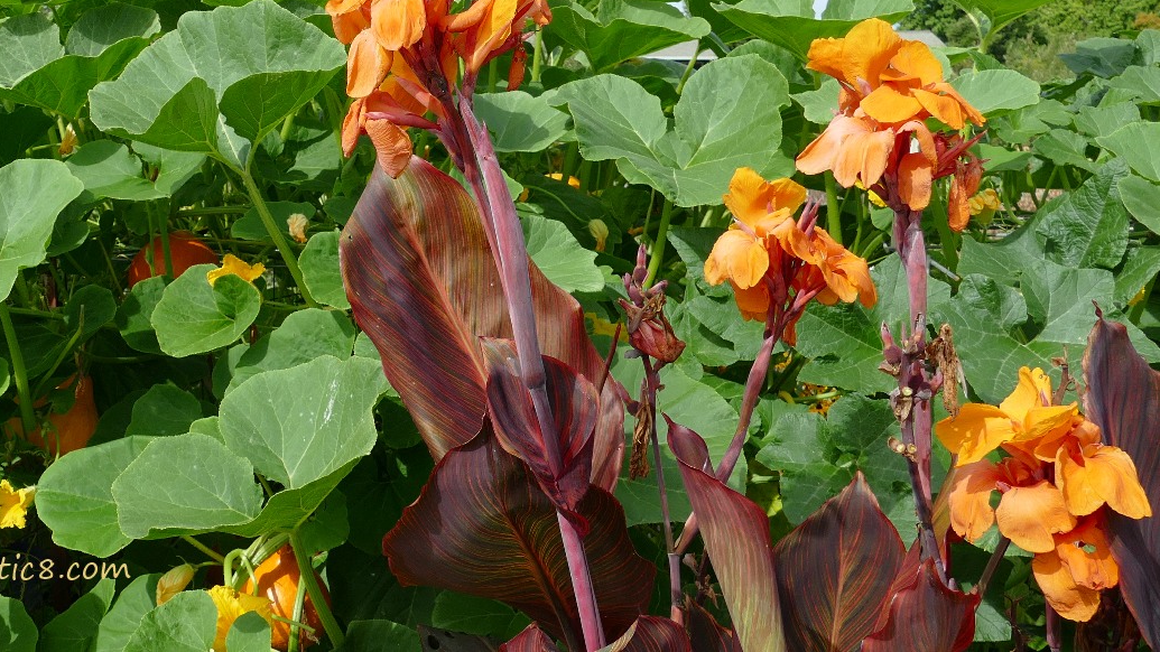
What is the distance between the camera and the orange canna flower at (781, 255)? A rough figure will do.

about 1.3 meters

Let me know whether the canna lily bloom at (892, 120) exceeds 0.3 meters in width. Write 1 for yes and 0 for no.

0

